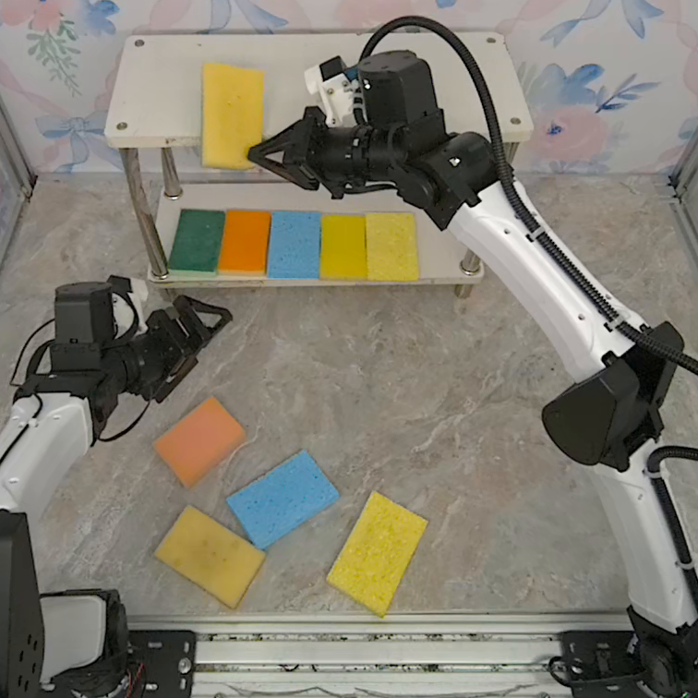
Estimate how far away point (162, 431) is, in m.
0.923
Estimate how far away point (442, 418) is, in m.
0.947
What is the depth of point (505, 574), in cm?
82.0
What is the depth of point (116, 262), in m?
1.114
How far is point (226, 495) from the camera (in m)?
0.870
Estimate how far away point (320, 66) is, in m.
0.768
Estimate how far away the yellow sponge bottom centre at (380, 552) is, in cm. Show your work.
Actual size ≈ 11.4 cm
Opposite edges: (356, 596), (405, 509)
Size in the image = √((405 - 356)² + (596 - 509)²) = 100 px
Focal length ≈ 690 px
Depth = focal length × actual size / size in the image = 690 × 11.4 / 100 = 78.7 cm
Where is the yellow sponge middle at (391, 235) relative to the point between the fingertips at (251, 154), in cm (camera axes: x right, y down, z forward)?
18.7, 8.7, 26.5
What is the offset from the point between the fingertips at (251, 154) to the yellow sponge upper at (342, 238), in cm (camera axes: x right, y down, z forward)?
11.4, 9.1, 25.8
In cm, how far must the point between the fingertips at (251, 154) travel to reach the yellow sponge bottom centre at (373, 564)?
50.1
